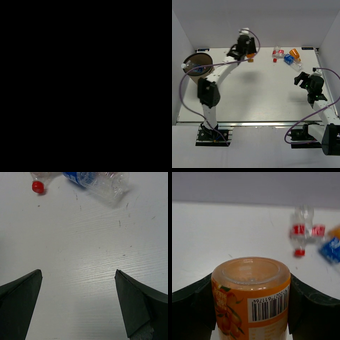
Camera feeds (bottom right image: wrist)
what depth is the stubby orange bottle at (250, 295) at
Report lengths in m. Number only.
0.088
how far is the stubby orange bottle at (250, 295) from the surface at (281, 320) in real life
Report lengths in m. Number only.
0.035
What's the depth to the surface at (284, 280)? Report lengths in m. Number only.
0.102
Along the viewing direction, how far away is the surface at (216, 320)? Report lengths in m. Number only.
0.112
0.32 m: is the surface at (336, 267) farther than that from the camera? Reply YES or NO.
YES.
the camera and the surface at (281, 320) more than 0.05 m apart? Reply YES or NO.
YES.
